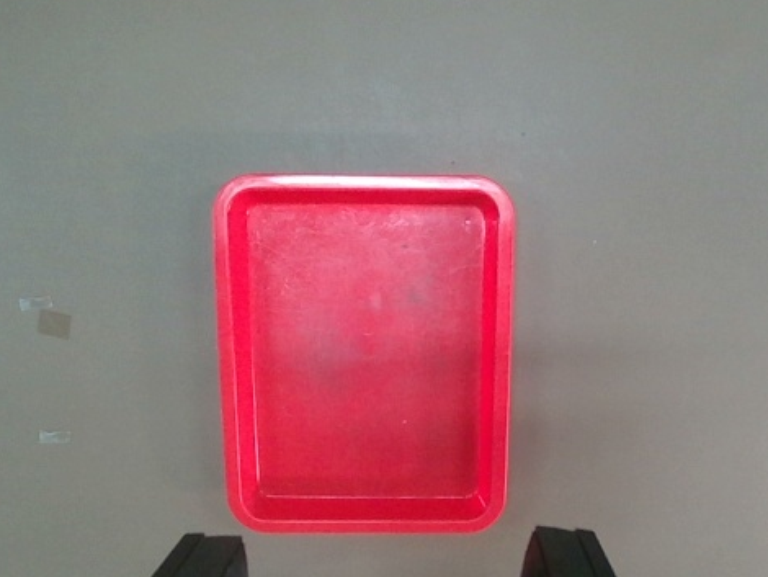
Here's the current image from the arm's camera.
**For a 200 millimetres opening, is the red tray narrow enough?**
No

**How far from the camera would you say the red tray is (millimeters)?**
590 millimetres

